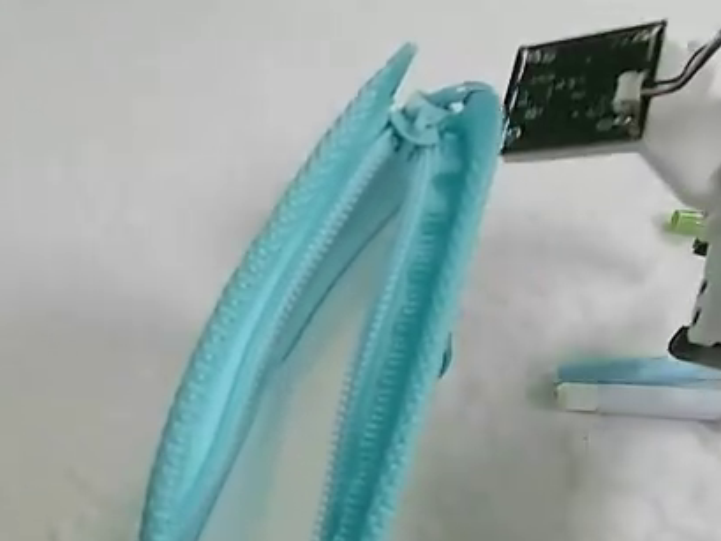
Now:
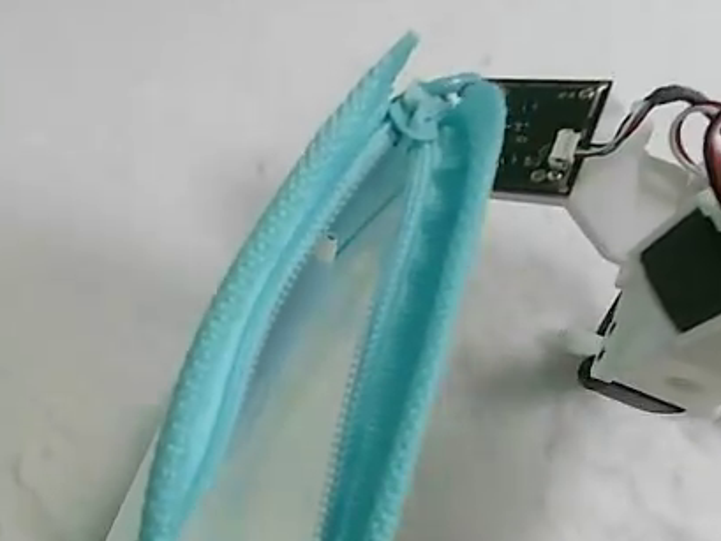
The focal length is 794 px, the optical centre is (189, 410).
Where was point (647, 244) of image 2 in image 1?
moved
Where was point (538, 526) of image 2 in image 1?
out of view
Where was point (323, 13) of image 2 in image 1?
[311, 90]
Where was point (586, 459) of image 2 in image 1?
[606, 480]
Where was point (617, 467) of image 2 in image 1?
[639, 486]
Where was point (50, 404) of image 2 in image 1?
[88, 472]
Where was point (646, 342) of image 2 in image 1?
moved
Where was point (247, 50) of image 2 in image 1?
[244, 131]
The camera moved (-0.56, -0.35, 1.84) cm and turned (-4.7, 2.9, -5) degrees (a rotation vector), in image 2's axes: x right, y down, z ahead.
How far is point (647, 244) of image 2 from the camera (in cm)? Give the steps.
Same point in image 1: it moved, so can't triangulate
Depth by eye: about 21.7 cm
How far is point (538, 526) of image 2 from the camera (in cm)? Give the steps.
Same point in image 1: out of view, so can't triangulate
Depth by eye: about 29.6 cm
